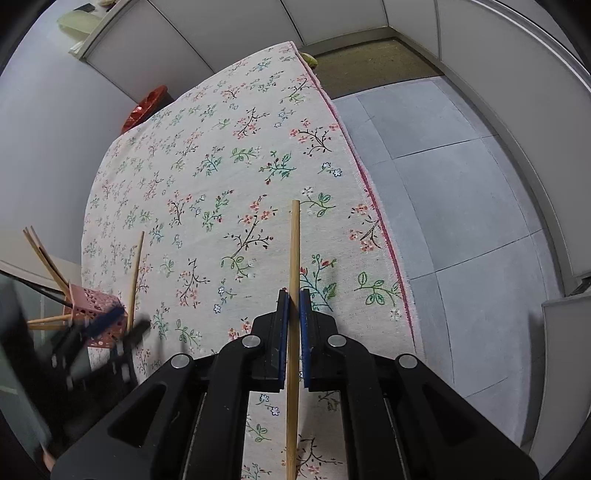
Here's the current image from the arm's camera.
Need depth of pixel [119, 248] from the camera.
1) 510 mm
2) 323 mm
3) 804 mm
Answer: 2)
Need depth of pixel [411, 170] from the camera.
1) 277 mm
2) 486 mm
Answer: 2)
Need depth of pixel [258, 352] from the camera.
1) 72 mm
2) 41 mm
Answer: 1)
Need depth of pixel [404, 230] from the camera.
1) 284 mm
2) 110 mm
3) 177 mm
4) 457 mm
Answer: 4)
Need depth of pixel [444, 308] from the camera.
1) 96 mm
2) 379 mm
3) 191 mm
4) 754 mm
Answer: 2)
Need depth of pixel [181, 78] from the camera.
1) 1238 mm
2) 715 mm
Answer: 2)
